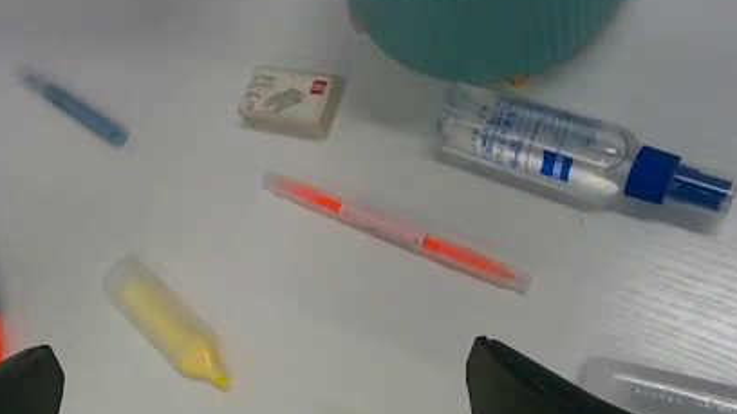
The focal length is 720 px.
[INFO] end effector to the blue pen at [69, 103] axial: 31.0 centimetres
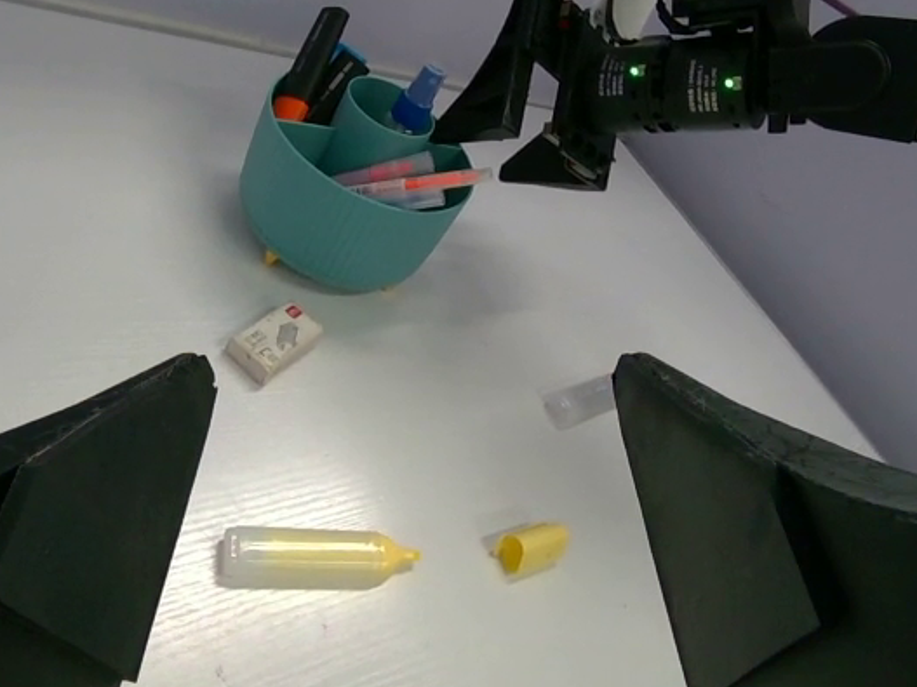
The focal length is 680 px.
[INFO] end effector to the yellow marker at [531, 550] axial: 4.6 centimetres
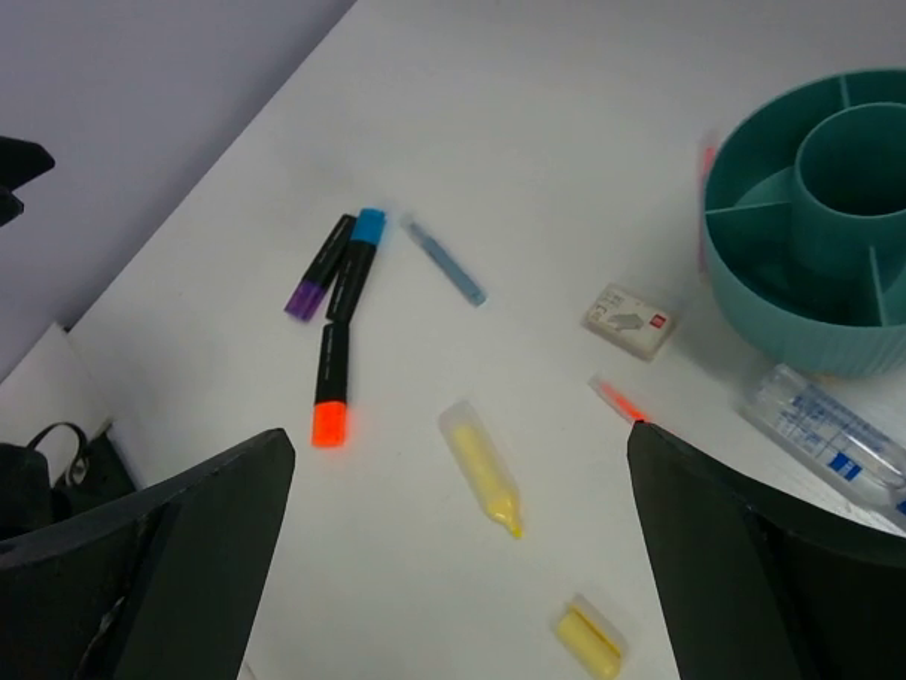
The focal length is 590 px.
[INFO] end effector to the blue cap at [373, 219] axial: 34.7 centimetres
